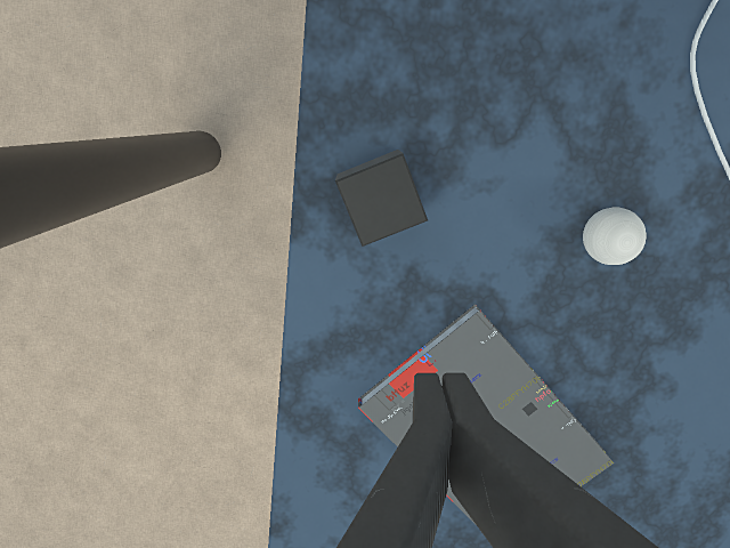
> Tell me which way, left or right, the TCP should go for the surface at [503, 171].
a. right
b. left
a. right
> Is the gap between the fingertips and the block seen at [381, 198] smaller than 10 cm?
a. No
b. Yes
a. No
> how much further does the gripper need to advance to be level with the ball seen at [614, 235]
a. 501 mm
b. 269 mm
b. 269 mm
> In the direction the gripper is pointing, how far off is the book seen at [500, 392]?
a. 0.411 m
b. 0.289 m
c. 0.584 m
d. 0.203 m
b. 0.289 m
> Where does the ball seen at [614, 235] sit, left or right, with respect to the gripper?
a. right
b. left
a. right
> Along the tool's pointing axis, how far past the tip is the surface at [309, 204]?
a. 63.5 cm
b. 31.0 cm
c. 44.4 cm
b. 31.0 cm
